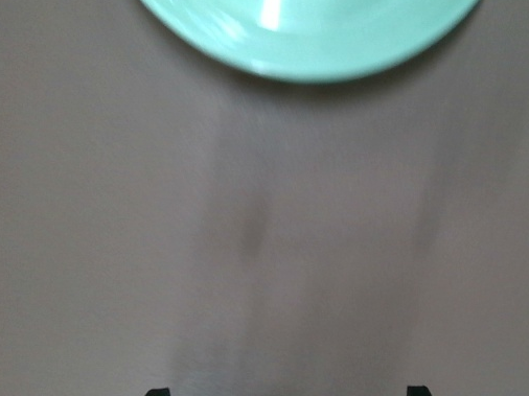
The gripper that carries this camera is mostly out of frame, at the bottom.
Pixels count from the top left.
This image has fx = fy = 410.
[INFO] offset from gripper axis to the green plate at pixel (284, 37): Left: 4 millimetres, then up: 158 millimetres.
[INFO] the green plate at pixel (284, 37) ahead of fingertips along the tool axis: 52 millimetres.
